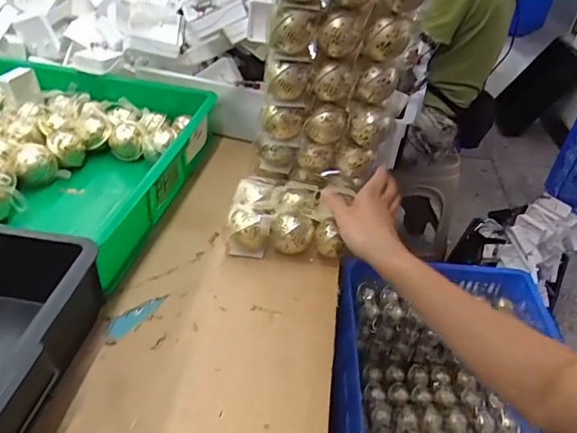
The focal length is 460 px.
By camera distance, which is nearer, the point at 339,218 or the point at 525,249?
the point at 339,218

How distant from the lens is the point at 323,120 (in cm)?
57.6

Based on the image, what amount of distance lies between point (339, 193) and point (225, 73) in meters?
0.306

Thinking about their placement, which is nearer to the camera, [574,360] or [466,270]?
[574,360]

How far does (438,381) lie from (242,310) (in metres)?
0.784

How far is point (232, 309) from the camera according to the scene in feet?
1.746

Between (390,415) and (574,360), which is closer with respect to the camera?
(574,360)

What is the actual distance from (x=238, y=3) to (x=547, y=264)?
1.165 m

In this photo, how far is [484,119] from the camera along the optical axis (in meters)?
1.317

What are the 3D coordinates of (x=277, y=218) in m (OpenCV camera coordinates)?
(-0.015, 0.003, 0.588)

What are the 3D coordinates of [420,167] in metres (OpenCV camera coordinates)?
(0.379, -0.140, 1.303)

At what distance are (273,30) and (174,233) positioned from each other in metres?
0.298

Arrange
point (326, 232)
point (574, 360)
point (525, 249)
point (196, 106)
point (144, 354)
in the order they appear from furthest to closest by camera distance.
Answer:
point (525, 249), point (196, 106), point (326, 232), point (144, 354), point (574, 360)

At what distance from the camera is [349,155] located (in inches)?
24.21

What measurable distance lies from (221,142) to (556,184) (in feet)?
5.846

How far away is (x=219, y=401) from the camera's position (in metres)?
0.445

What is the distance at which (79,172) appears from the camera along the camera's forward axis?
2.367ft

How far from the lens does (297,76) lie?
1.817 ft

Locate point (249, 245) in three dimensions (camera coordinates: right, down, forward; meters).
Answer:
(-0.050, 0.038, 0.584)

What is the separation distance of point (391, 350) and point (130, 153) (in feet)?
2.612

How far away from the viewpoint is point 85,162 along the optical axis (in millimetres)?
727

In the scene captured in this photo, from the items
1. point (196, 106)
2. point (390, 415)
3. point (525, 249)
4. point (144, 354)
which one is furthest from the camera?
point (525, 249)

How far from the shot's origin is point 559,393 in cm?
40.4
